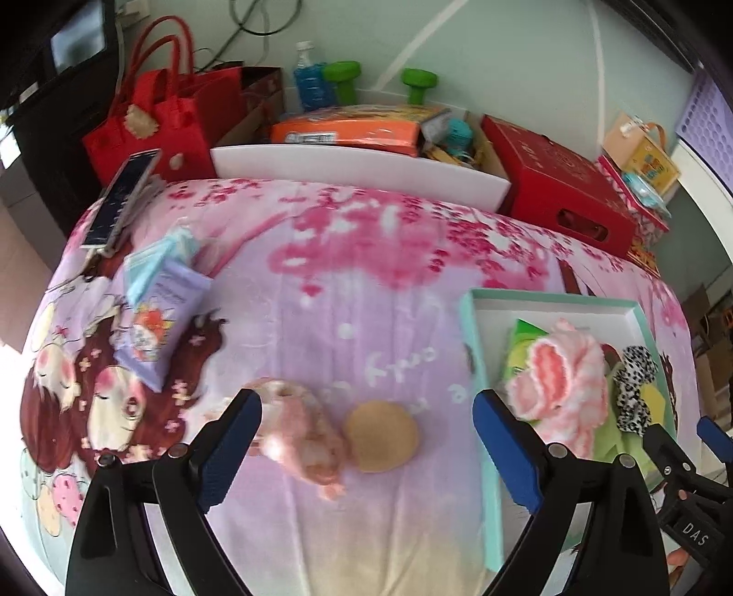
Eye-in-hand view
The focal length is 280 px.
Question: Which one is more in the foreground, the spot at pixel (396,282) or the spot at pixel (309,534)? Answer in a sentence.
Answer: That would be the spot at pixel (309,534).

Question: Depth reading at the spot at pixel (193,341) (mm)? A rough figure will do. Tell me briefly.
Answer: 207 millimeters, roughly.

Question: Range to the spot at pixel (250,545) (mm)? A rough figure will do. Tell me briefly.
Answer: 137 millimeters.

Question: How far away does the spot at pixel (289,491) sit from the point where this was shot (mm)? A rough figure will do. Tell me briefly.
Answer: 162 millimeters, roughly.

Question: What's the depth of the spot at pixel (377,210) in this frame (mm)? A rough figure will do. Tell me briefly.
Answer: Around 302 millimeters.

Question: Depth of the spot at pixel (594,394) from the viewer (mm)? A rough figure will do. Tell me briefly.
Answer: 156 millimeters or so.

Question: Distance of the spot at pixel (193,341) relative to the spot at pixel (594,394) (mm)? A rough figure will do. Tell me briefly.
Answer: Estimated: 327 millimeters.

